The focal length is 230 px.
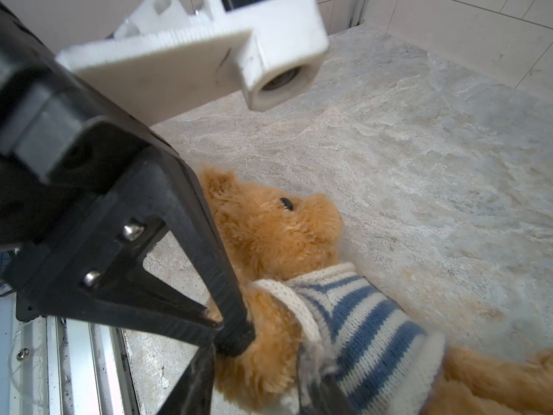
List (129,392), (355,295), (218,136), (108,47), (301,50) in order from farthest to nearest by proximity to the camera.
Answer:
1. (218,136)
2. (129,392)
3. (355,295)
4. (301,50)
5. (108,47)

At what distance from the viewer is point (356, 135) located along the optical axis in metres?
0.399

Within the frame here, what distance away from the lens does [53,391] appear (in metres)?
0.178

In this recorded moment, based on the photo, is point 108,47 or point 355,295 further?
point 355,295

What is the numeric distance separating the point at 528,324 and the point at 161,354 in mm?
347

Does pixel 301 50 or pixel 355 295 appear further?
pixel 355 295

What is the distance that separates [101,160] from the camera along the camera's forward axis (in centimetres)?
6.0

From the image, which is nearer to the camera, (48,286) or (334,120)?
(48,286)

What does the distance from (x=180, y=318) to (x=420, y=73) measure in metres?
0.603

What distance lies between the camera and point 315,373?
2.90 inches

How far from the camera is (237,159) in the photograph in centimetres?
36.0

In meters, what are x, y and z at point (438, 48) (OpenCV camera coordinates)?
(0.347, -0.323, 0.581)

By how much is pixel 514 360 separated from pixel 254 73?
305 millimetres

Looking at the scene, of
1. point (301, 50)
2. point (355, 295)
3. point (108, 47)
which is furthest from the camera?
point (355, 295)

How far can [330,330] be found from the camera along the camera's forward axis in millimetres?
120

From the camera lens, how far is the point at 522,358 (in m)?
0.222

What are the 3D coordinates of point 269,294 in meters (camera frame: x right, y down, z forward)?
(-0.004, 0.037, 0.104)

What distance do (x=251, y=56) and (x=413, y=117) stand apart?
1.386 ft

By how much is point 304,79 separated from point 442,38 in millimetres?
633

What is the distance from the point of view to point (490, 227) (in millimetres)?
302

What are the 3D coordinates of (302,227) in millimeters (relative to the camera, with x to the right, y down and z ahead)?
(16, 14, 161)

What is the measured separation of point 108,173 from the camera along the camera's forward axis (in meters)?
0.065

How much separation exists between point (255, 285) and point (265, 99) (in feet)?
0.266
